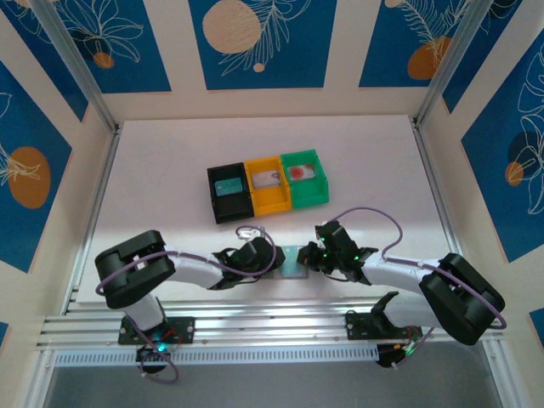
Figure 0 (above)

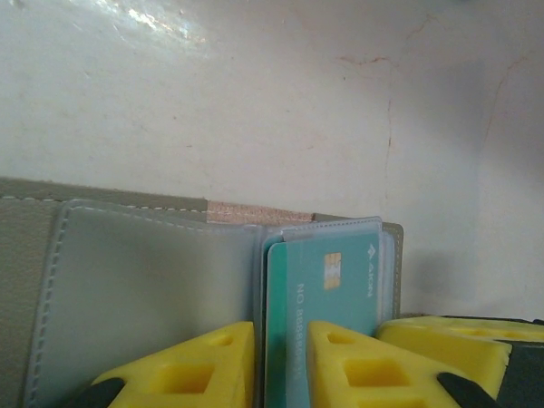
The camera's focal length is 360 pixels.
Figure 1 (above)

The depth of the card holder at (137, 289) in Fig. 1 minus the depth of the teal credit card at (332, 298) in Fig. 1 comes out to -3 cm.
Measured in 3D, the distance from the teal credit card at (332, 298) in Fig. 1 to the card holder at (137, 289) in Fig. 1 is 6 cm.
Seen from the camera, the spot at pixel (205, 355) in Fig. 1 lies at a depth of 7 cm.
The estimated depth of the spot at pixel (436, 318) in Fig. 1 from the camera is 14 cm.
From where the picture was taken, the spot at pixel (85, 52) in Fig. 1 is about 7 cm away.
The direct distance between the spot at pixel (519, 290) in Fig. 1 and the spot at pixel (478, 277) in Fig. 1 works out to 11 cm.
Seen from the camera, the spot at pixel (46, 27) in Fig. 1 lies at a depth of 7 cm.
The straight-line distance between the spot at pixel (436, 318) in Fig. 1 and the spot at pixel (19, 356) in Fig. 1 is 14 cm.
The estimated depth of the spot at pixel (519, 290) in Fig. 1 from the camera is 31 cm.
